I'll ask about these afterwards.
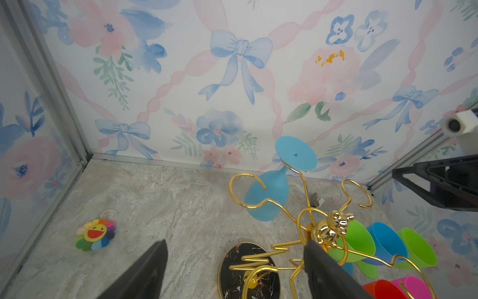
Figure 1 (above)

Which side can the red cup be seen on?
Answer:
right
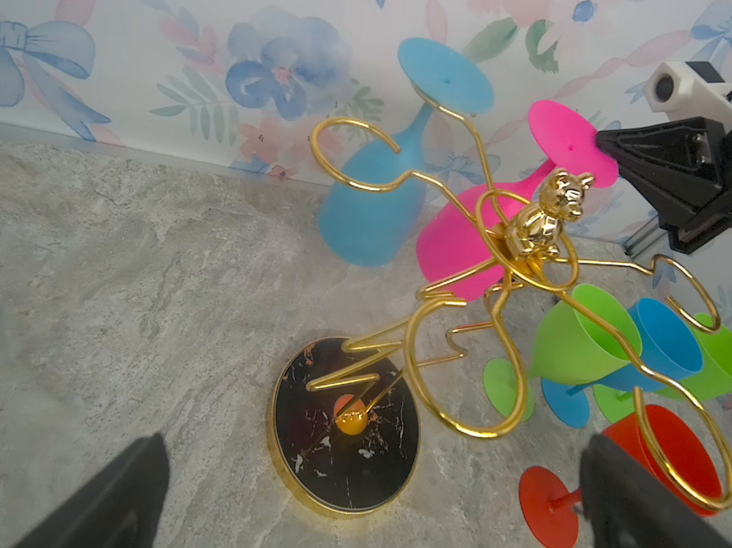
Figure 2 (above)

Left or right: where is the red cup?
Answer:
right
